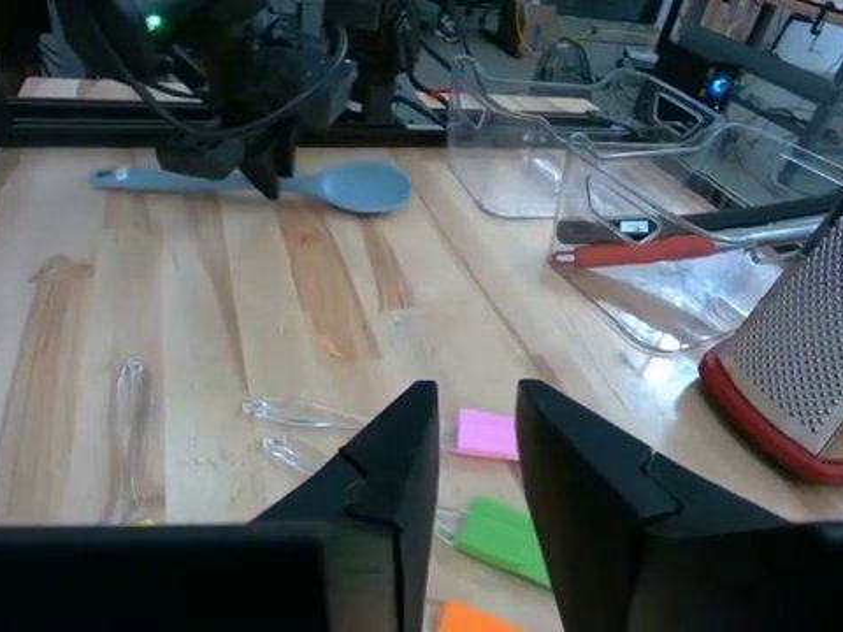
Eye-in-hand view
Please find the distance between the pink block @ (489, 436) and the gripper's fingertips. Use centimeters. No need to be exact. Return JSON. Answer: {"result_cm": 23}
